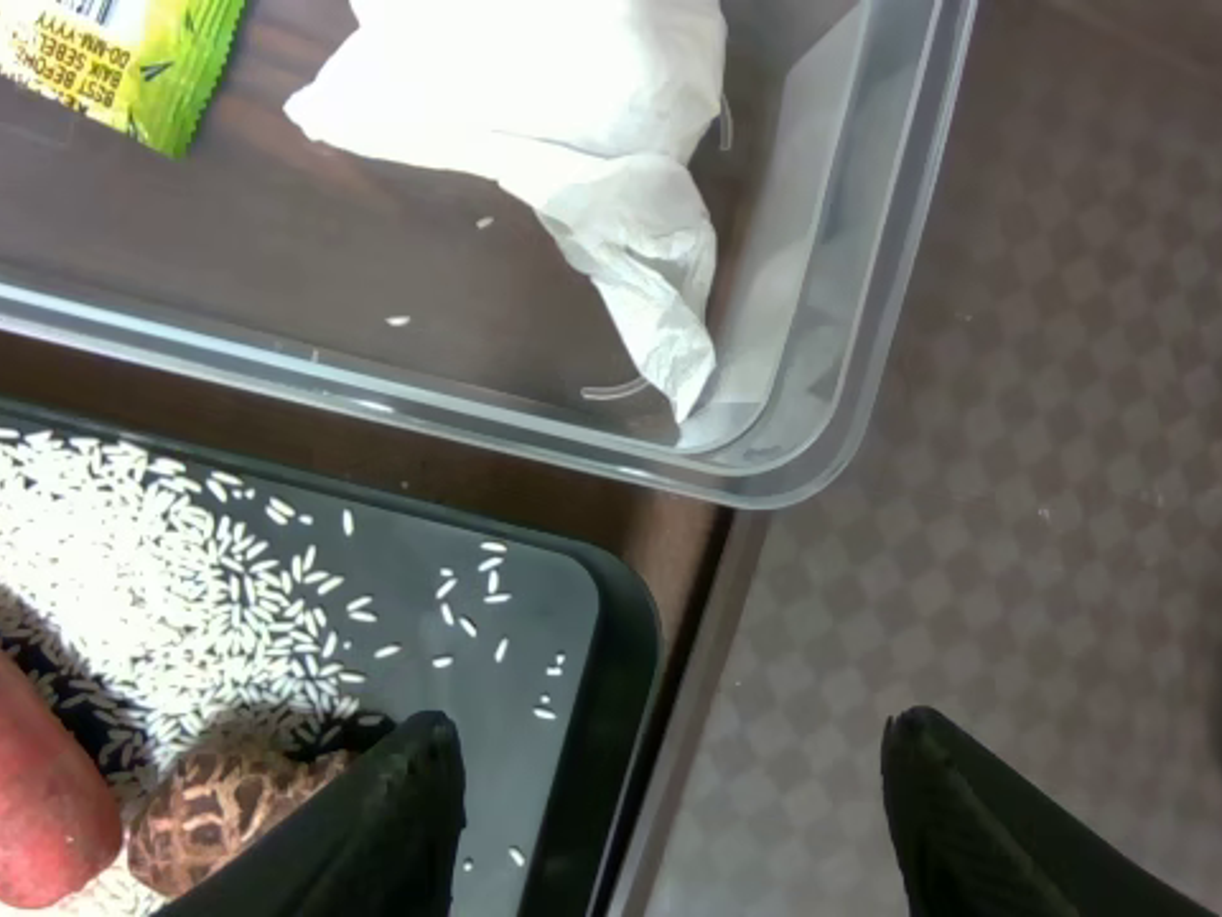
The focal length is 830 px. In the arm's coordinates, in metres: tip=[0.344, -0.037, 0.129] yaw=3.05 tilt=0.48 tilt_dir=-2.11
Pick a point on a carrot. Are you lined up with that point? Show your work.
Carrot: at (3, 780)
Spot straight below the gripper: (564, 571)
Offset right in the image ≈ -0.123 m
Offset up in the image ≈ -0.038 m
Image right, in the arm's axes = (cos(yaw), sin(yaw)) = (cos(3.05), sin(3.05)) = (-0.996, 0.091)
Image up, in the arm's axes = (-sin(yaw), cos(yaw)) = (-0.091, -0.996)
Move = offset right × image right + offset up × image up = -0.123 × (-0.996, 0.091) + (-0.038) × (-0.091, -0.996) = (0.126, 0.027) m
New position = tip + move = (0.344, -0.037) + (0.126, 0.027) = (0.470, -0.010) m
Length of the move = √(0.126² + 0.027²) = 0.129 m
Lined up (within 0.02 m)? 0.129 ≥ 0.02, so no
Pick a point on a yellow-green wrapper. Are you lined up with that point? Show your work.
Yellow-green wrapper: at (123, 59)
Spot straight below the gripper: (564, 571)
Offset right in the image ≈ -0.102 m
Offset up in the image ≈ 0.121 m
Image right, in the arm's axes = (cos(yaw), sin(yaw)) = (cos(3.05), sin(3.05)) = (-0.996, 0.091)
Image up, in the arm's axes = (-sin(yaw), cos(yaw)) = (-0.091, -0.996)
Move = offset right × image right + offset up × image up = -0.102 × (-0.996, 0.091) + 0.121 × (-0.091, -0.996) = (0.091, -0.130) m
New position = tip + move = (0.344, -0.037) + (0.091, -0.130) = (0.435, -0.167) m
Length of the move = √(0.091² + (-0.130)²) = 0.159 m
Lined up (within 0.02 m)? 0.159 ≥ 0.02, so no
